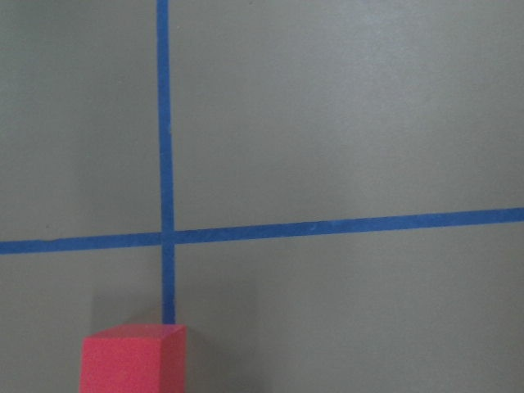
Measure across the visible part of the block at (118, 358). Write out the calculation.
Real size ≈ 6.6 cm
Opposite edges: (82, 358), (184, 358)
Size in the image = 184 - 82 = 102 px
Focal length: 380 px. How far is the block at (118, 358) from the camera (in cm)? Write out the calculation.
Depth = focal length * real size / size in the image = 380 * 6.6 / 102 = 24.6 cm
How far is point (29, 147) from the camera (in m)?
0.308
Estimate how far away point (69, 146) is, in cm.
30.5
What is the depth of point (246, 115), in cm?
29.5
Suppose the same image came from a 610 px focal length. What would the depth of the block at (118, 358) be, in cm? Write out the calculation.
Depth = focal length * real size / size in the image = 610 * 6.6 / 102 = 39.5 cm
